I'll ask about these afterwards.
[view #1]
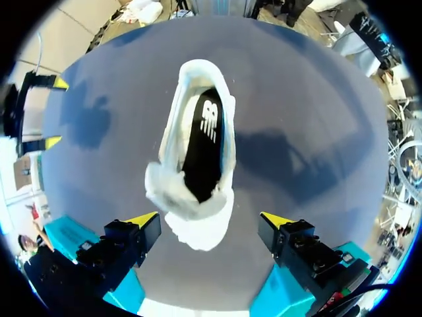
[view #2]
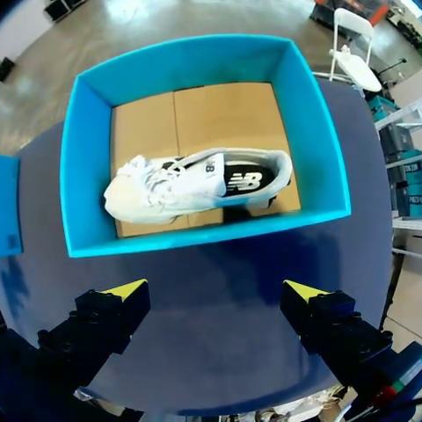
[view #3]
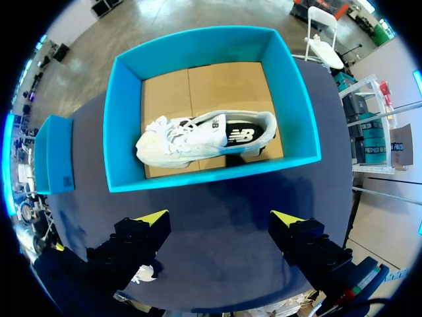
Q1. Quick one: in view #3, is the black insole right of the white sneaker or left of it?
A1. right

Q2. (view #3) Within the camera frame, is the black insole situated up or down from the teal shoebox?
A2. down

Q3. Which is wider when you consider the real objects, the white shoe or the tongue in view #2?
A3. the white shoe

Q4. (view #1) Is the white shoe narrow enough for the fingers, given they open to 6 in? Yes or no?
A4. yes

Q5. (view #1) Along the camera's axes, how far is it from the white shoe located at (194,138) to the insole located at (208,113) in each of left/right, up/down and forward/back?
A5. right 0.8 in, up 1.4 in, back 0.2 in

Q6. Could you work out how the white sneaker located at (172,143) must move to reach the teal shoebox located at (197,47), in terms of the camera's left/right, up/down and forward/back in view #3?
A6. right 1.2 in, up 9.3 in, forward 0.2 in

